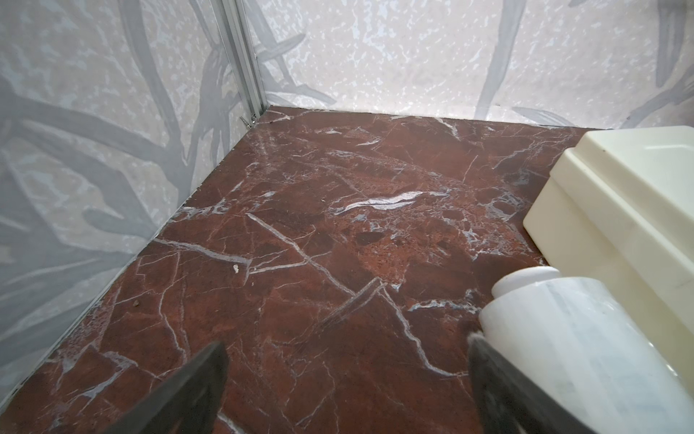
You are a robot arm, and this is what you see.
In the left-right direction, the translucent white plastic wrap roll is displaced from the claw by 9.9 centimeters right.
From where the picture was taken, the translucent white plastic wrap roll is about 11.4 centimeters away.
